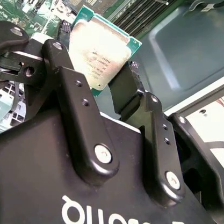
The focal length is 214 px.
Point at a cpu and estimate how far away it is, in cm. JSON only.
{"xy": [101, 56], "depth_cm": 14.9}
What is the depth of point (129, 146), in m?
0.09
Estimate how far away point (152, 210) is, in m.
0.07
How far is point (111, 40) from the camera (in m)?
0.15
